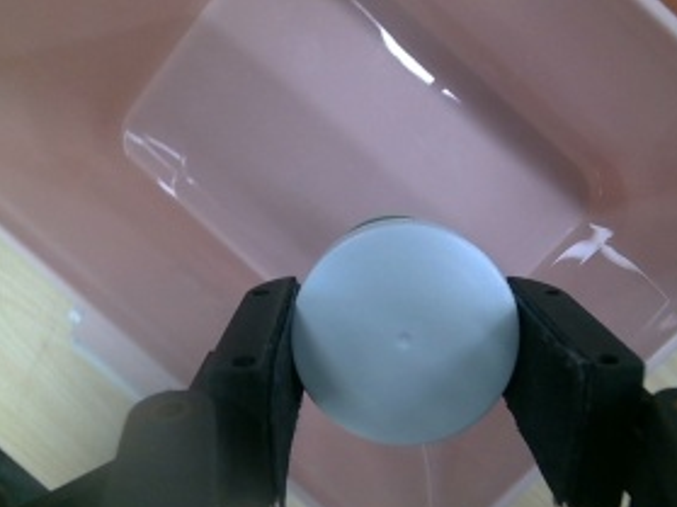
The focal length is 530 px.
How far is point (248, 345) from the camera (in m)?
0.08
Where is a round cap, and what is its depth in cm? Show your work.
Position in the image: (406, 316)
Endpoints: (326, 255), (484, 413)
Size in the image = √((484 - 326)² + (413 - 255)²) = 223 px
True size ≈ 3.8 cm
Depth = focal length · true size / size in the image = 530 · 3.8 / 223 = 9.0 cm
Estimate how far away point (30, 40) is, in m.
0.19
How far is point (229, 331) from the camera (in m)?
0.09
